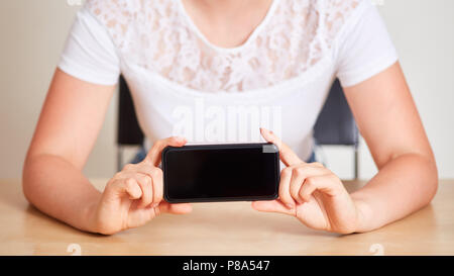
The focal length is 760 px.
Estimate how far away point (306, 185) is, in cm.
83.1
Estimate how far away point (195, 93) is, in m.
1.168
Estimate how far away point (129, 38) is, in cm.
116.0
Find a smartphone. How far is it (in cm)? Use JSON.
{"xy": [221, 173], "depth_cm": 83.4}
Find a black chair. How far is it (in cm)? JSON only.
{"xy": [323, 128], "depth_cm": 157.4}
